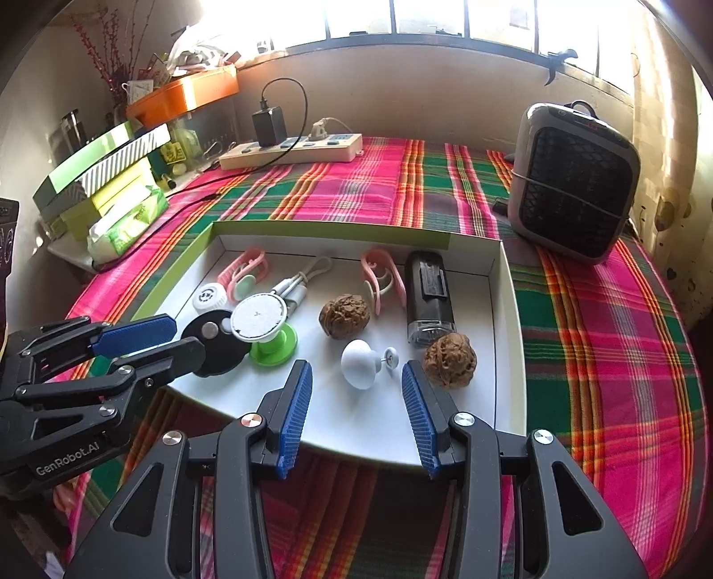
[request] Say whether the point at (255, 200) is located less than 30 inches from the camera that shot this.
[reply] Yes
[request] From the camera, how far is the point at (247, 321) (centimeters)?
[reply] 14.2 centimeters
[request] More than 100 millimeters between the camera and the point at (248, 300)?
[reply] Yes
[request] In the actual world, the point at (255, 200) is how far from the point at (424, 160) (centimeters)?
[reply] 24.7 centimeters
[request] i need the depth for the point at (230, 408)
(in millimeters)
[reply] 142 millimeters
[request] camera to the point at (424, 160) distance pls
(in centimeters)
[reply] 36.0 centimeters
